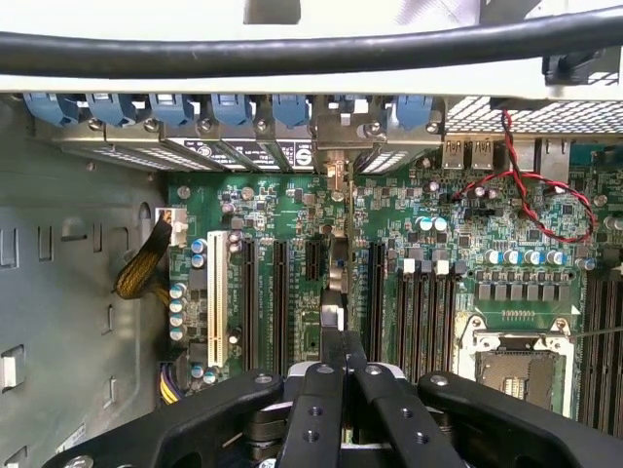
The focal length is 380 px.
Between the surface at (248, 416) and the surface at (147, 105), which is further from where the shot was taken?
a) the surface at (147, 105) b) the surface at (248, 416)
a)
Find the depth of the surface at (343, 93).
a) 3.7 in b) 5.6 in c) 2.5 in
a)
Find the real distance, not the image one, between the surface at (416, 109) and the surface at (343, 93).
a) 1.1 in b) 3.1 in c) 1.5 in d) 2.2 in
c)
Looking at this photo, what's the depth of the surface at (501, 359)?
a) 20.0 in b) 9.8 in
b)
Estimate how far from the lens the surface at (523, 408) is.
a) 7.6 in b) 3.6 in
b)
Depth estimate for the surface at (453, 272), please.
a) 14.8 in b) 9.2 in
b)
Check: the surface at (416, 109) nearer than 7 in to camera?
a) Yes b) No
a)
